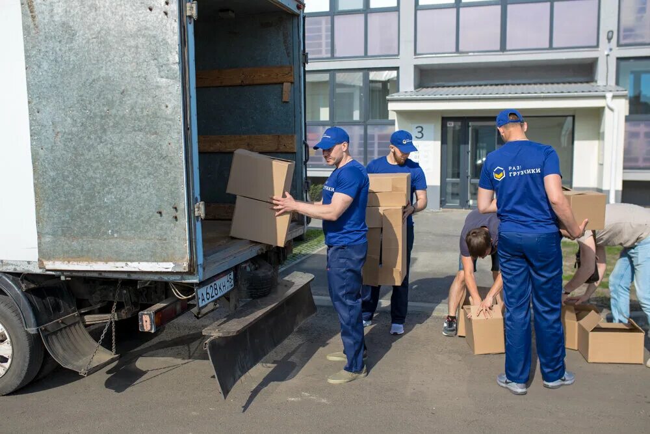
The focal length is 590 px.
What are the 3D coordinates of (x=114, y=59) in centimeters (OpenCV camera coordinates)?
(-131, -98, 368)

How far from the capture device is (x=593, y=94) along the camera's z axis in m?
13.6

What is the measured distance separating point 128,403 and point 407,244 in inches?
112

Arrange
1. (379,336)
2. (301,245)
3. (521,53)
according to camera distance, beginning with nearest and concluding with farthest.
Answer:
1. (379,336)
2. (301,245)
3. (521,53)

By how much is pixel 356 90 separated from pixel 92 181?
13.2 m

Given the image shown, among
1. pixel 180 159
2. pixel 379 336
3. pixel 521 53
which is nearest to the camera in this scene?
pixel 180 159

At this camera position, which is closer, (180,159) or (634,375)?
(180,159)

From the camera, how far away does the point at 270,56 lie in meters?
5.52

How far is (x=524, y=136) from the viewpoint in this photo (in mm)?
4359

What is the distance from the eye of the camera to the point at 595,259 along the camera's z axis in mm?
4992

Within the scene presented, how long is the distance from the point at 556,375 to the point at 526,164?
1.58 m

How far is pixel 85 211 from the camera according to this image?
3.84m

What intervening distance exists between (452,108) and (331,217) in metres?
11.0

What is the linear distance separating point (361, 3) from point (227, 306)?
13.1 metres

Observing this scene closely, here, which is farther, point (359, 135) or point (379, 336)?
point (359, 135)

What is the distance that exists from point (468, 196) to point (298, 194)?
1113cm

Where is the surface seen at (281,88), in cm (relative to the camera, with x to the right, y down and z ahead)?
(-40, -120, 552)

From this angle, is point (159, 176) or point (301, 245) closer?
point (159, 176)

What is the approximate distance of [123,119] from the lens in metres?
3.71

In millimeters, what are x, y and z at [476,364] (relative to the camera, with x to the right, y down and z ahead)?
(1255, 1220, 4898)

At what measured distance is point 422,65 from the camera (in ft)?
51.8

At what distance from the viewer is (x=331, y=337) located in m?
5.64

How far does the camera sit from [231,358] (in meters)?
4.05
